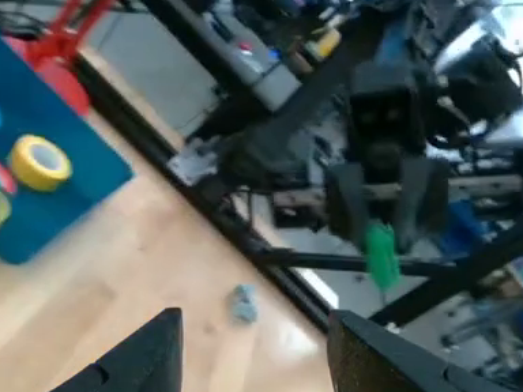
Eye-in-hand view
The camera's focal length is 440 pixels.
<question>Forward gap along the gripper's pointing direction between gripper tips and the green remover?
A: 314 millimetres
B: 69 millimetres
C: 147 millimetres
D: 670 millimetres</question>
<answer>C: 147 millimetres</answer>
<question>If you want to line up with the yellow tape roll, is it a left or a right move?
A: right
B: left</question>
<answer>B: left</answer>
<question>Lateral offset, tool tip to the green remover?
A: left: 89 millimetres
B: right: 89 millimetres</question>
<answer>B: right: 89 millimetres</answer>
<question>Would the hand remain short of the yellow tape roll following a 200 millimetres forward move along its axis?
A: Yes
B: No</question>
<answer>A: Yes</answer>
